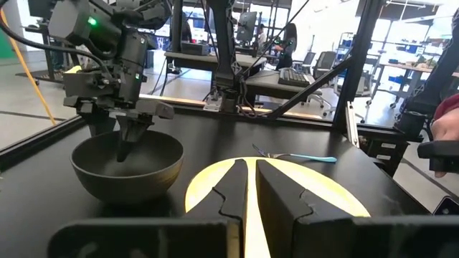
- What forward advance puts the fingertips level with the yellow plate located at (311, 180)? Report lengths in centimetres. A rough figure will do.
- 27 centimetres
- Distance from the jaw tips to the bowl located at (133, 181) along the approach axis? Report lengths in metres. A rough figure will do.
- 0.14 metres
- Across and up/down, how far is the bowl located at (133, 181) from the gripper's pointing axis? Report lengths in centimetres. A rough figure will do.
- Left: 13 centimetres, down: 10 centimetres
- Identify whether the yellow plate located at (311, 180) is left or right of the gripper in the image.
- Right
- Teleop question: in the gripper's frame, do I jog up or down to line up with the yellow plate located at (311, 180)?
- Down
